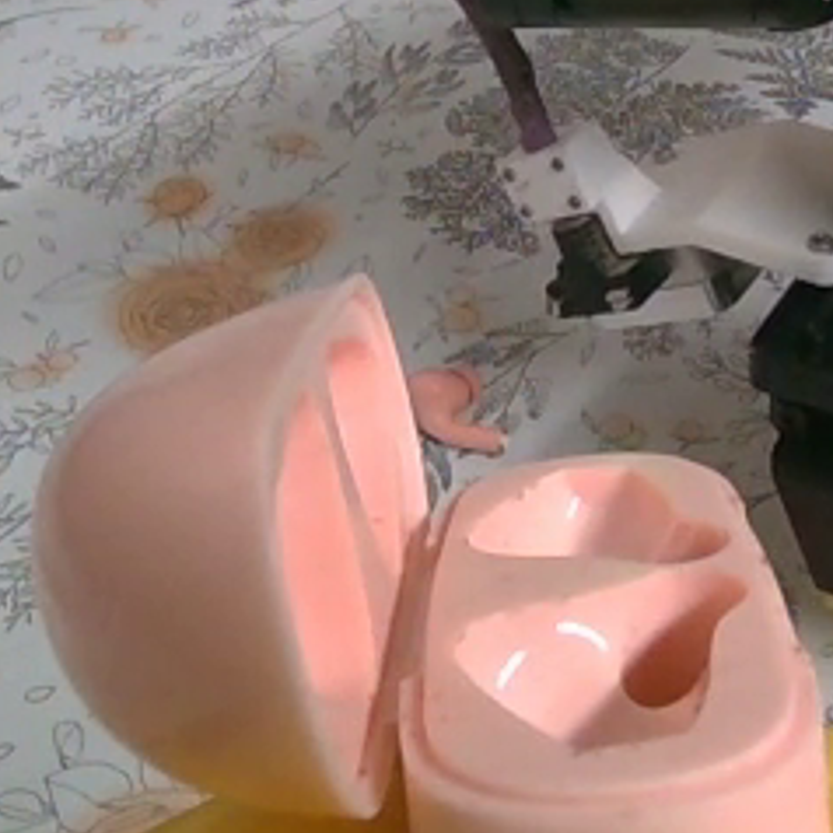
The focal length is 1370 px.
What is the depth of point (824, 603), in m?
0.301
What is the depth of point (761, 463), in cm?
36.5
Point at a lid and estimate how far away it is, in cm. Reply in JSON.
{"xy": [236, 495], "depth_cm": 5.7}
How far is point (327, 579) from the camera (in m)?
0.065
